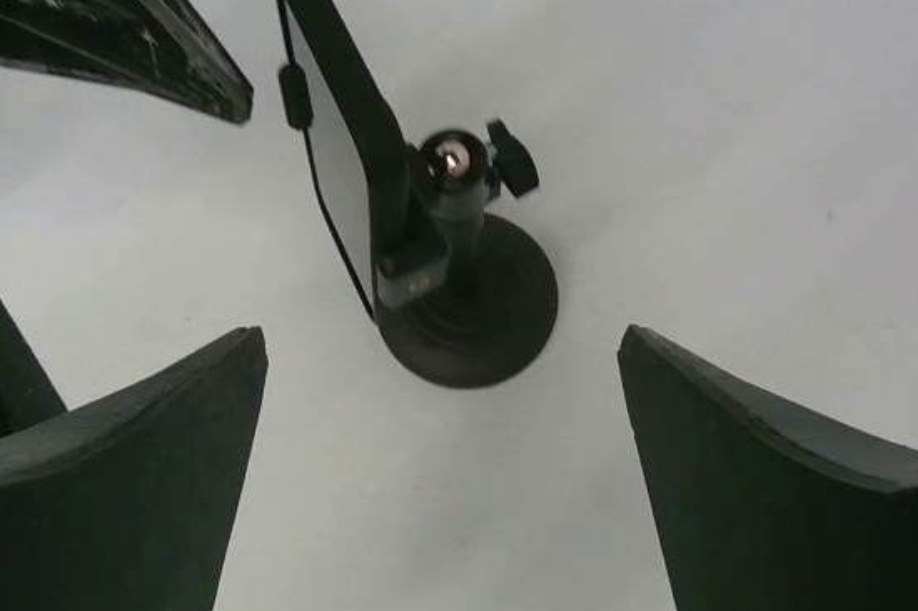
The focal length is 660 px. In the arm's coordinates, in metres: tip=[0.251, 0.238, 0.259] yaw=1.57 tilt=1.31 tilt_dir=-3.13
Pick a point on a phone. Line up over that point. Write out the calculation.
Phone: pixel (337, 136)
Spot straight below the gripper: (463, 471)
Offset right in the picture ~ -0.032 m
Offset up in the picture ~ 0.070 m
Picture right, in the arm's axes = (cos(yaw), sin(yaw)) = (cos(1.57), sin(1.57)) = (0.001, 1.000)
Picture up, in the arm's axes = (-sin(yaw), cos(yaw)) = (-1.000, 0.001)
Move = offset right * picture right + offset up * picture up = -0.032 * (0.001, 1.000) + 0.070 * (-1.000, 0.001) = (-0.070, -0.032) m
Goal = tip + move = (0.251, 0.238) + (-0.070, -0.032) = (0.181, 0.206) m
Distance to move = sqrt((-0.070)**2 + (-0.032)**2) = 0.077 m
Lined up before moving (within 0.02 m)? 0.077 >= 0.02, so no
